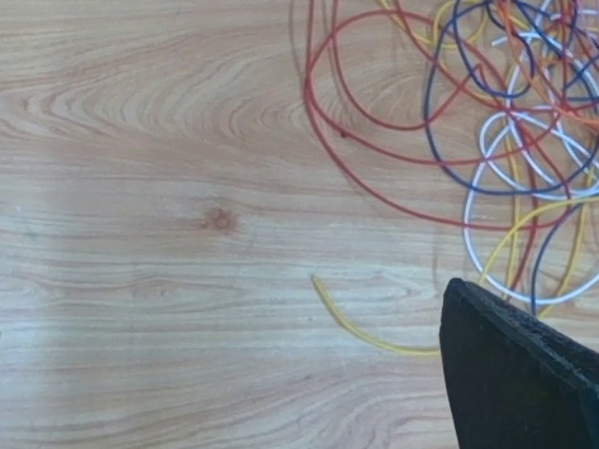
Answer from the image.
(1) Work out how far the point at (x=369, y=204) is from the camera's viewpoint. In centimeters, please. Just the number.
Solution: 42
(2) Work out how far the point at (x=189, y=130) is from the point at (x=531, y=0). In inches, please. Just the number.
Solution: 8
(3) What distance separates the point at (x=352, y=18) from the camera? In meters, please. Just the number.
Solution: 0.42
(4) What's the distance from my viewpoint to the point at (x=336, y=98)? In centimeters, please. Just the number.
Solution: 42
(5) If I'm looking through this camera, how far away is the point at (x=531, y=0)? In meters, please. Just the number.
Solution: 0.45
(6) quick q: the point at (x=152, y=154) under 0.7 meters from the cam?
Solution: yes
